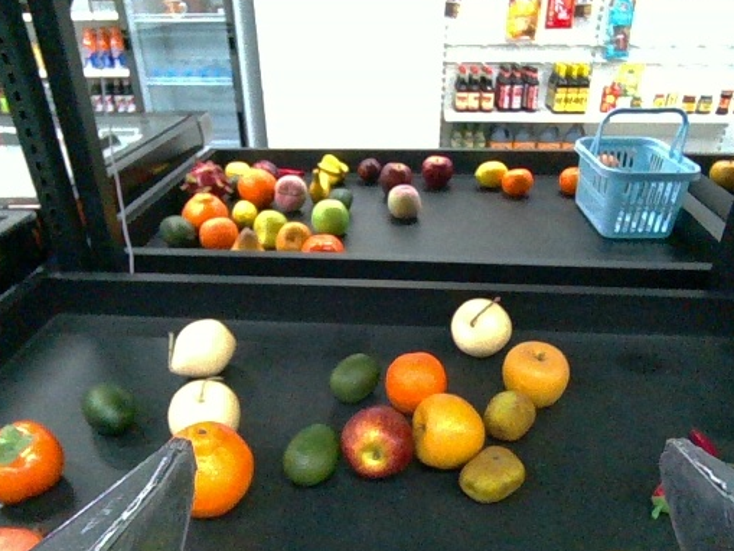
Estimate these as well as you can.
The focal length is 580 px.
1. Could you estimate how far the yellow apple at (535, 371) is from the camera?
0.752 m.
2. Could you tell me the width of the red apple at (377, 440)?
0.081 m.
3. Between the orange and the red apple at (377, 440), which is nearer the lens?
The red apple.
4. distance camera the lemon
1.563 m.
